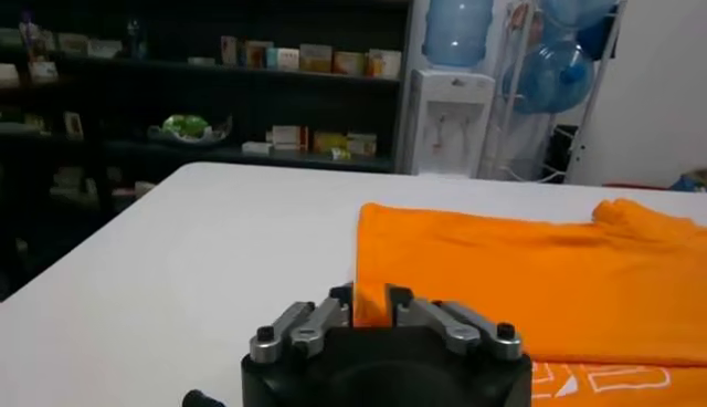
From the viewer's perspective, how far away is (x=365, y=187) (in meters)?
0.547

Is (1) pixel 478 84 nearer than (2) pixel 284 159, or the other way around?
(1) pixel 478 84

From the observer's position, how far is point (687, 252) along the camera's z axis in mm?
412

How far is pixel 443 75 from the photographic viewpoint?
1427 millimetres

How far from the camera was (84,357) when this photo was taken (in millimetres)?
243

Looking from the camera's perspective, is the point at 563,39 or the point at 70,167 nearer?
the point at 563,39

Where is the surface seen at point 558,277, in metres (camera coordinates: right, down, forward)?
(0.202, 0.070, 0.361)

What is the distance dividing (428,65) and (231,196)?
131.8 cm

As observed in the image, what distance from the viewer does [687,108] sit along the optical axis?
6.019ft

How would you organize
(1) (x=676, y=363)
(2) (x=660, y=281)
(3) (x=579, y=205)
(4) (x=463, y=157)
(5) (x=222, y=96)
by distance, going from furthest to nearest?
(5) (x=222, y=96)
(4) (x=463, y=157)
(3) (x=579, y=205)
(2) (x=660, y=281)
(1) (x=676, y=363)

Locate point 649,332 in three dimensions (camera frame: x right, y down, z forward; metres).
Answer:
(0.240, 0.103, 0.295)

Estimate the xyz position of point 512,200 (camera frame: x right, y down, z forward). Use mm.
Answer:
(228, -9, 532)

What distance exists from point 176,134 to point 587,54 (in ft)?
5.858

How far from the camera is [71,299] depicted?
0.292 metres

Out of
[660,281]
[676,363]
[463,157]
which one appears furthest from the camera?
[463,157]

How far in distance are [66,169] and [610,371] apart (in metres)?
2.394

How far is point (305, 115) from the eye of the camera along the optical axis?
6.077 feet

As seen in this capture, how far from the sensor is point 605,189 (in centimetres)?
59.8

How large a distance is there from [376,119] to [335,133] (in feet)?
0.720

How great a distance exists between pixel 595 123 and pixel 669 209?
5.305ft

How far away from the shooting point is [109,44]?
164.5 centimetres

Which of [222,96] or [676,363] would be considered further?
[222,96]

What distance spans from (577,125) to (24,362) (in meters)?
2.167
